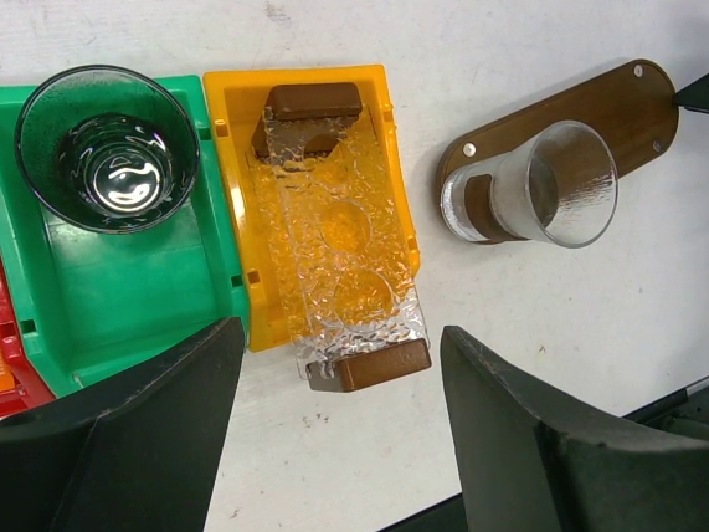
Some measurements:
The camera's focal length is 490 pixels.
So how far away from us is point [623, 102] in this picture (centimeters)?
Approximately 48.1 cm

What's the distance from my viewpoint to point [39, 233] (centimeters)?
Approximately 30.5 cm

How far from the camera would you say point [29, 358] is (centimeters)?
Approximately 25.9 cm

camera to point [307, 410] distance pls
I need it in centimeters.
Approximately 39.7 cm

